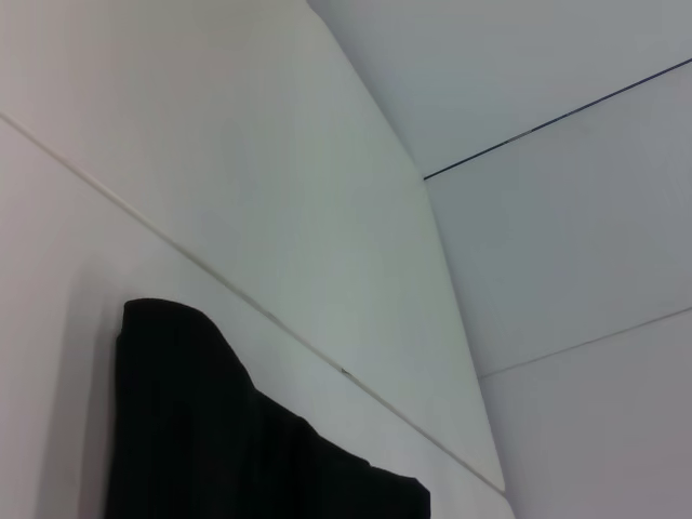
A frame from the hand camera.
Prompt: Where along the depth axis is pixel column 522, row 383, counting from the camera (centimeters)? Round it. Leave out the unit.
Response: 98

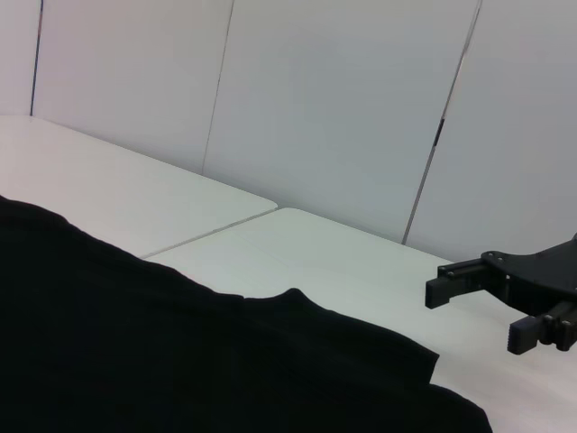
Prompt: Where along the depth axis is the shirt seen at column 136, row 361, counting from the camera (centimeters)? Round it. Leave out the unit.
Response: 41

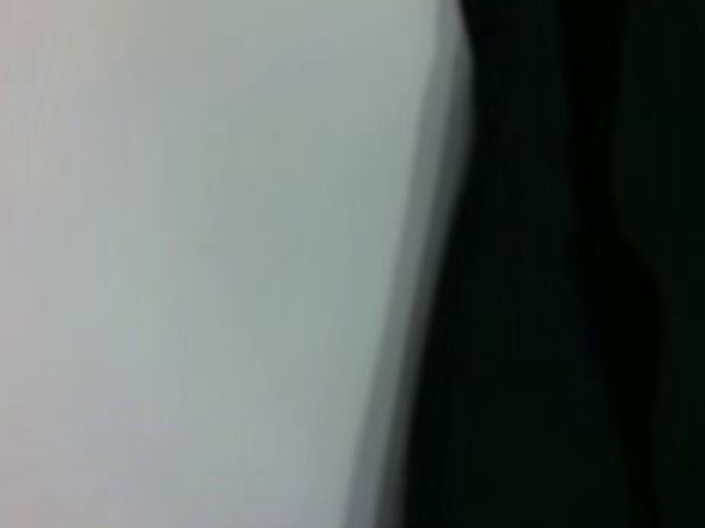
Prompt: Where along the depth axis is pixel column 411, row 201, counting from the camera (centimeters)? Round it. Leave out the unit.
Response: 23

